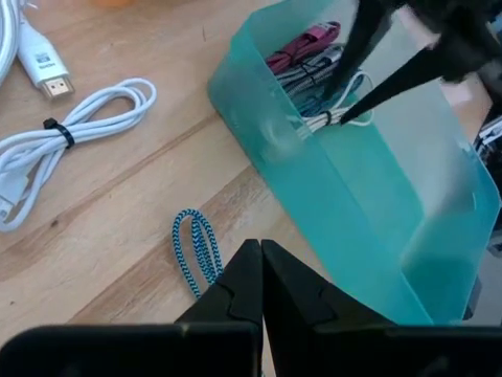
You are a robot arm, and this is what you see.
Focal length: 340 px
A string stretched from the spot at pixel <84, 265> to the spot at pixel <326, 331> would measure 6 inches.
The depth of the spot at pixel <258, 196> is 10 inches.
By my estimate, the spot at pixel <84, 265> is 7 inches from the camera.
In this image, the spot at pixel <439, 18> is behind the spot at pixel <326, 331> by roughly 6 inches.
Measured in 3D, the distance from the spot at pixel <36, 48> to the spot at pixel <439, 18> is 9 inches.
